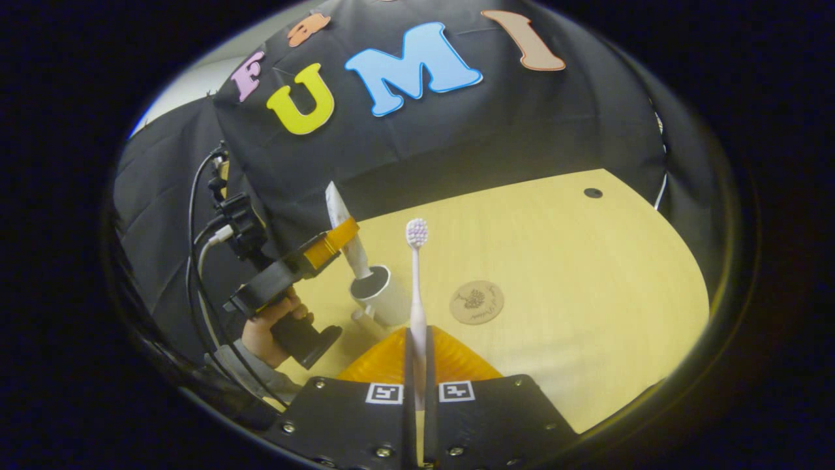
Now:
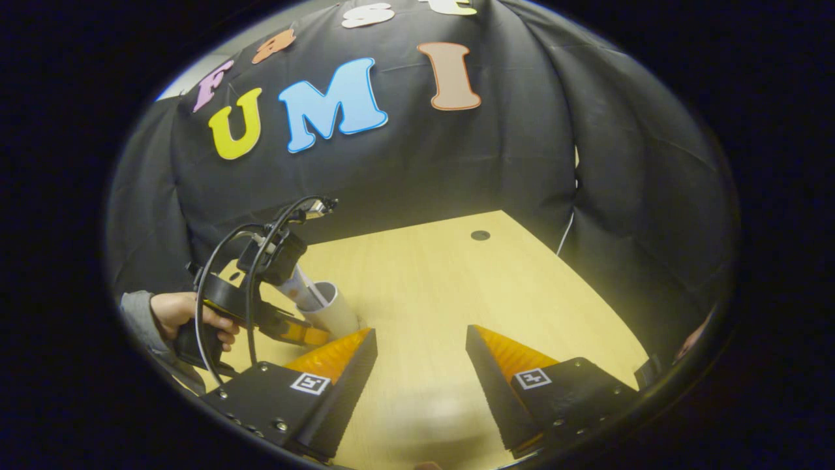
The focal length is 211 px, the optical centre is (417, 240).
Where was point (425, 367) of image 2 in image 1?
[568, 330]
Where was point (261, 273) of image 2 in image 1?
moved
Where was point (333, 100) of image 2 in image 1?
[414, 62]
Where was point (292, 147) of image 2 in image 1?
[377, 111]
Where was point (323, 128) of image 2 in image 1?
[411, 89]
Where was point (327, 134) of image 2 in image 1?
[417, 94]
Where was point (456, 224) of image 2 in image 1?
[567, 180]
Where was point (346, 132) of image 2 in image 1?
[438, 90]
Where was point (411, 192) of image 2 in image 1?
[519, 149]
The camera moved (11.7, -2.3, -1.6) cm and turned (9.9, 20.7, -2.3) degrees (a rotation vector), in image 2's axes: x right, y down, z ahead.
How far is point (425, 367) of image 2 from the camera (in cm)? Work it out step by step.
Same point in image 1: (568, 330)
Lens distortion: too large to triangulate
Depth ~ 28.1 cm
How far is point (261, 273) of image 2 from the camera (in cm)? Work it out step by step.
Same point in image 1: it moved, so can't triangulate
Depth ~ 20.7 cm
